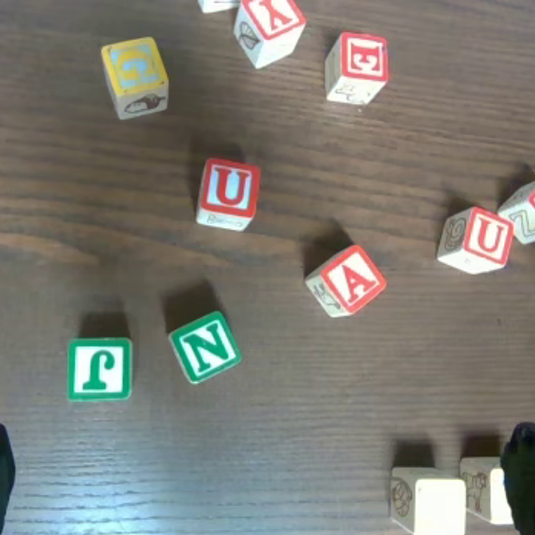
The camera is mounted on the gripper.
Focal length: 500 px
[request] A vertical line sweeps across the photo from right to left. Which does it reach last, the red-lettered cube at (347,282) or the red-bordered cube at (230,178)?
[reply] the red-bordered cube
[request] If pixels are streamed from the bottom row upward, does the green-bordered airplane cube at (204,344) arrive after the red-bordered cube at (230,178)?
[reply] no
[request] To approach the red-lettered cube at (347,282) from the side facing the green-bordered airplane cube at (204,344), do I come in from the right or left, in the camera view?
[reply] left
